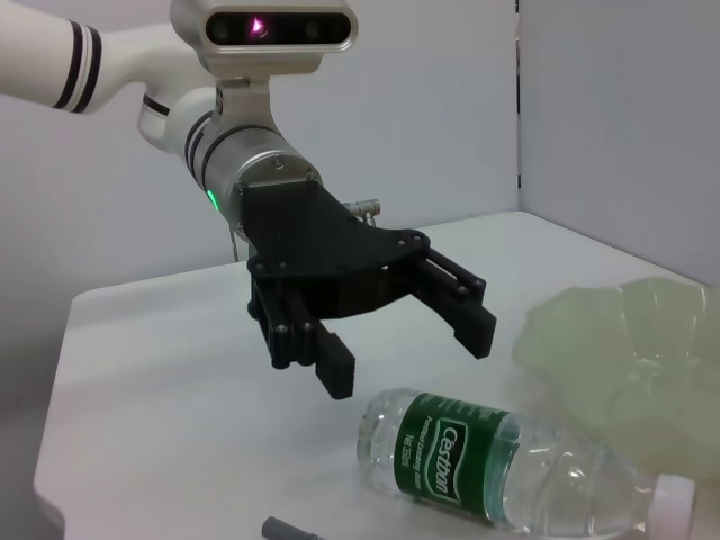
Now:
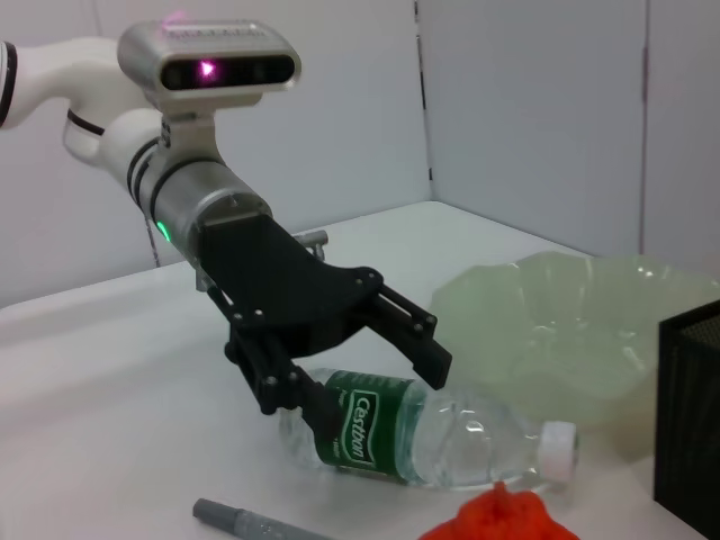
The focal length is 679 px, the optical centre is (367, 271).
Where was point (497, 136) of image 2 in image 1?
[600, 146]
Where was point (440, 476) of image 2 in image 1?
[532, 522]
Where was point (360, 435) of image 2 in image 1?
[445, 469]
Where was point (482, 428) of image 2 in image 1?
[582, 474]
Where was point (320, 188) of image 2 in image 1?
[403, 191]
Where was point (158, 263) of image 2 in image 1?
[236, 258]
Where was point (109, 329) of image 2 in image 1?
[185, 322]
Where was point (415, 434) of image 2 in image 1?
[508, 475]
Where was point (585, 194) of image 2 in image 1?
[698, 214]
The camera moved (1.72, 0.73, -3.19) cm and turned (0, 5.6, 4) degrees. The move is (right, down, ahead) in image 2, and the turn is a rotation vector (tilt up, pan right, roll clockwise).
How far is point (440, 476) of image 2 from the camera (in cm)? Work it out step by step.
Same point in image 1: (532, 522)
Lens distortion: small
Corrected for the turn = (532, 522) rotated by (0, -5.6, -4) degrees = (480, 507)
Shift in x = 480 - 440 = 40 px
Pixels from centre = 480 - 367 = 113 px
Depth = (focal length · move right - pixels from centre · move ahead) / shift = (679 · 1.72 - 113 · (-3.19)) / 40 = (1167.88 - (-360.47)) / 40 = 1528.35 / 40 = 38.2 cm
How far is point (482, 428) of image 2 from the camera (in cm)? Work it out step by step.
Same point in image 1: (582, 474)
Lens distortion: small
Corrected for the turn = (582, 474) rotated by (0, -5.6, -4) degrees = (524, 456)
Shift in x = 524 - 482 = 42 px
Pixels from centre = 524 - 367 = 157 px
Depth = (focal length · move right - pixels from centre · move ahead) / shift = (679 · 1.72 - 157 · (-3.19)) / 42 = (1167.88 - (-500.83)) / 42 = 1668.71 / 42 = 39.7 cm
